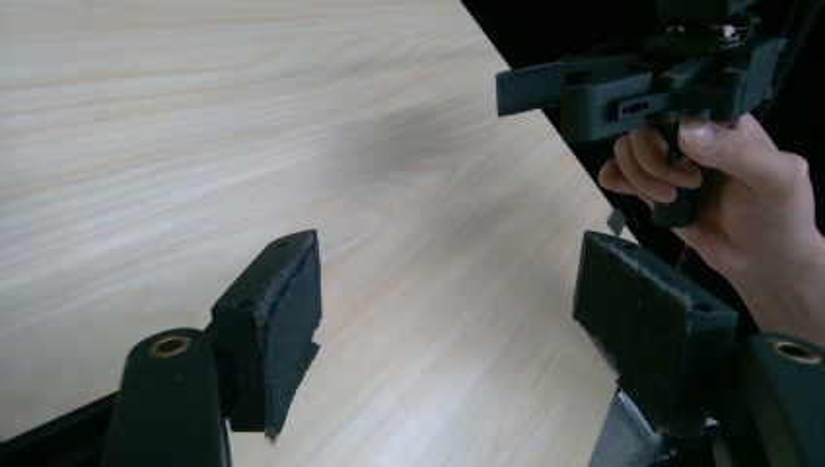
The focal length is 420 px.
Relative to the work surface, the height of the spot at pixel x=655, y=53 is 168mm.
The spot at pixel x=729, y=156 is 172mm above the work surface.
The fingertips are 136mm off the work surface.
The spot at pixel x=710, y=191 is 146mm above the work surface.
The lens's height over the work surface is 215mm.
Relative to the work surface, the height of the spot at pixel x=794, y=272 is 156mm.
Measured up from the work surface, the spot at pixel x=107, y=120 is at 0mm.
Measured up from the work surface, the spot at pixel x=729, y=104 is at 187mm.
